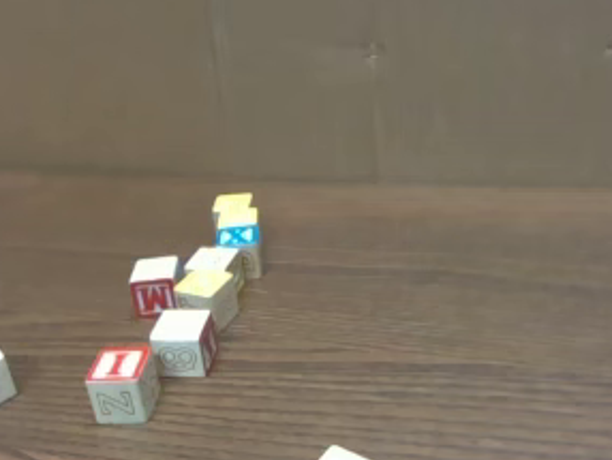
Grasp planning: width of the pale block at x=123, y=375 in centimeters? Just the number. 4.0
